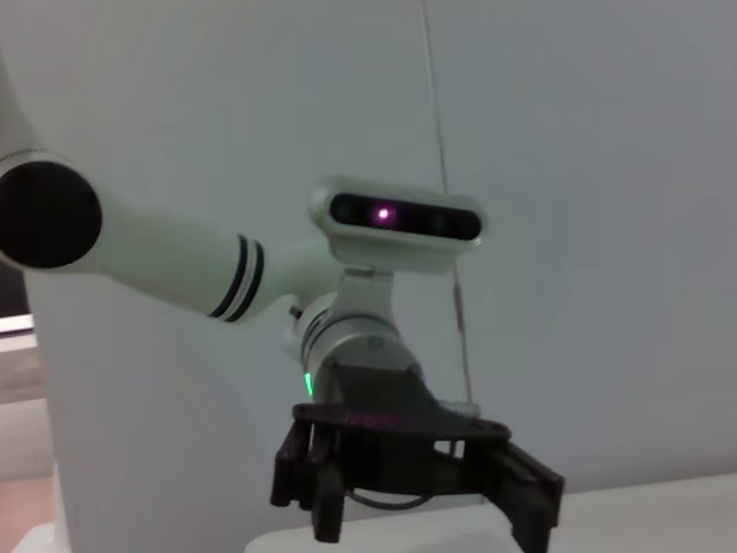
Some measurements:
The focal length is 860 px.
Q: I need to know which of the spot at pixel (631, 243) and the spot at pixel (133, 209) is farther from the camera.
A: the spot at pixel (631, 243)
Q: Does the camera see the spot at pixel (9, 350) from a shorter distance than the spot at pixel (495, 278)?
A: nope
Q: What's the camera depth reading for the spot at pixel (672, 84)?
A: 791 millimetres
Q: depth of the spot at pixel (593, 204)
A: 795 millimetres
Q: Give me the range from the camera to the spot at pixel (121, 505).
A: 803 millimetres
